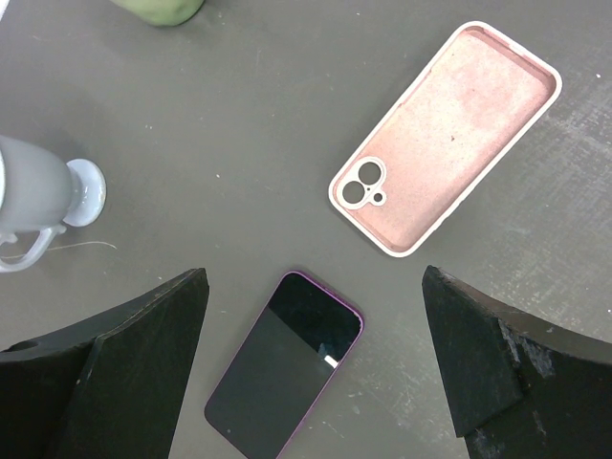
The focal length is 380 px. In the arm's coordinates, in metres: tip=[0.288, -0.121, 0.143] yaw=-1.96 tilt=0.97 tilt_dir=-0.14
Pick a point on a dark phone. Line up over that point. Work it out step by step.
Dark phone: pixel (304, 332)
Where the gripper would land: (376, 265)
Offset right in the image ≈ -0.053 m
Offset up in the image ≈ -0.049 m
Image right, in the arm's axes = (cos(yaw), sin(yaw)) = (cos(-1.96), sin(-1.96)) = (-0.379, -0.925)
Image up, in the arm's axes = (-sin(yaw), cos(yaw)) = (0.925, -0.379)
Move = offset right × image right + offset up × image up = -0.053 × (-0.379, -0.925) + (-0.049) × (0.925, -0.379) = (-0.025, 0.068) m
Goal = tip + move = (0.288, -0.121) + (-0.025, 0.068) = (0.263, -0.053) m
Distance to move = √((-0.025)² + 0.068²) = 0.072 m
Lined up to begin with (within 0.02 m)? 0.072 ≥ 0.02, so no
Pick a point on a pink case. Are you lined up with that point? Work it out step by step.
Pink case: pixel (483, 90)
Where the gripper would land: (376, 265)
Offset right in the image ≈ 0.073 m
Offset up in the image ≈ 0.115 m
Image right, in the arm's axes = (cos(yaw), sin(yaw)) = (cos(-1.96), sin(-1.96)) = (-0.379, -0.925)
Image up, in the arm's axes = (-sin(yaw), cos(yaw)) = (0.925, -0.379)
Move = offset right × image right + offset up × image up = 0.073 × (-0.379, -0.925) + 0.115 × (0.925, -0.379) = (0.079, -0.111) m
Goal = tip + move = (0.288, -0.121) + (0.079, -0.111) = (0.367, -0.232) m
Distance to move = √(0.079² + (-0.111)²) = 0.136 m
Lined up (within 0.02 m)? 0.136 ≥ 0.02, so no
